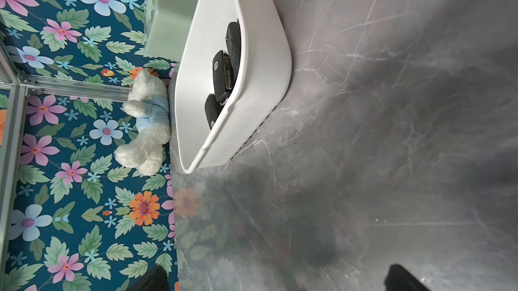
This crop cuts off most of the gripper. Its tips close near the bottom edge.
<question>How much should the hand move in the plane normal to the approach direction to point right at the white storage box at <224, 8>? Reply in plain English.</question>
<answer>Move 6.1 centimetres left and 11.1 centimetres up.</answer>
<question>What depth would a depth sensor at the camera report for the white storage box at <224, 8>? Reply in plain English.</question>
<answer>28.4 centimetres, roughly.</answer>
